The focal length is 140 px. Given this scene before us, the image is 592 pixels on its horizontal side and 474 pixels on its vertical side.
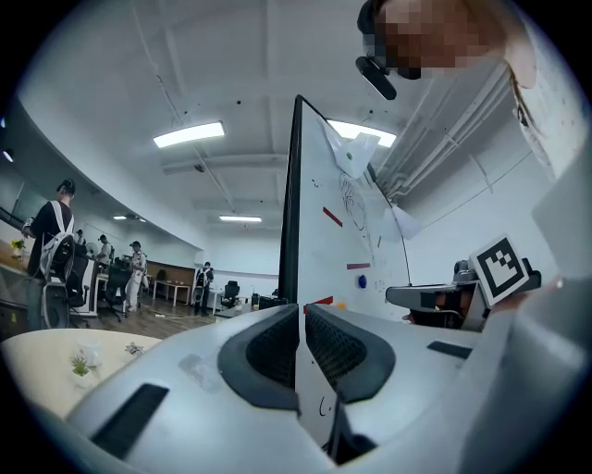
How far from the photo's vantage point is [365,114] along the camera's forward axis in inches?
66.23

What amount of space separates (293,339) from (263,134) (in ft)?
9.536

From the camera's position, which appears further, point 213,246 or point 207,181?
point 213,246

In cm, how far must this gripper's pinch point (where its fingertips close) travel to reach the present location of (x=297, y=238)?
8.8

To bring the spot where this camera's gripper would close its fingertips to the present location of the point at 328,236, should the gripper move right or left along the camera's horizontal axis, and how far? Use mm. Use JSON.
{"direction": "right", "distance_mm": 45}

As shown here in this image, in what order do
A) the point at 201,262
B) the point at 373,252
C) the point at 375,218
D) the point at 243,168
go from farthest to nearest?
the point at 201,262, the point at 243,168, the point at 375,218, the point at 373,252

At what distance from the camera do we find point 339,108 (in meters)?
1.682

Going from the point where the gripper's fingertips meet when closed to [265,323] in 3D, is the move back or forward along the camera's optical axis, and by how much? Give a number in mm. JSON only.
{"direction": "back", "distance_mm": 35}

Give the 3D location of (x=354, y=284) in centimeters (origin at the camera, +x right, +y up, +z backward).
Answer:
(11.3, -9.6, -25.9)

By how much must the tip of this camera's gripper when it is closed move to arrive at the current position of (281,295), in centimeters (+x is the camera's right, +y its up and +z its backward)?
(-2.6, -1.3, -3.8)

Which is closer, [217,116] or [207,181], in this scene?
[217,116]

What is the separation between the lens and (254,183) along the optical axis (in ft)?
10.660

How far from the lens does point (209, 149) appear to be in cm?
233.6

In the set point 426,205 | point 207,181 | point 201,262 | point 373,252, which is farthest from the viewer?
point 201,262

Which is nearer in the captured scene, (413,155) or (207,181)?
(413,155)

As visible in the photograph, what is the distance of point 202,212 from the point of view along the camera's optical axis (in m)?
4.251

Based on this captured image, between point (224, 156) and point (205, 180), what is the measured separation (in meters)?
1.122

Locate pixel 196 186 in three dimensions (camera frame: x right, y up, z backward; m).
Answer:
(-2.776, 1.372, -3.214)

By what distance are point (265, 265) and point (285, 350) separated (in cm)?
449.4

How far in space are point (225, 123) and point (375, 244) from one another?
2.933 meters

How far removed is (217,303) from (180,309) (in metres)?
1.098

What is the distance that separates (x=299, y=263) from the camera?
0.174 metres

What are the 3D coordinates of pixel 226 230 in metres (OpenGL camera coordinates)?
(-2.613, 0.237, -4.749)

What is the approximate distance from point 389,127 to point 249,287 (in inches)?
205.03

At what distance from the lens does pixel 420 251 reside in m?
2.207

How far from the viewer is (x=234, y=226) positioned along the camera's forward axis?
4.827 metres

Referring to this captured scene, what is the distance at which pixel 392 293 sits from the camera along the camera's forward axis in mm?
172
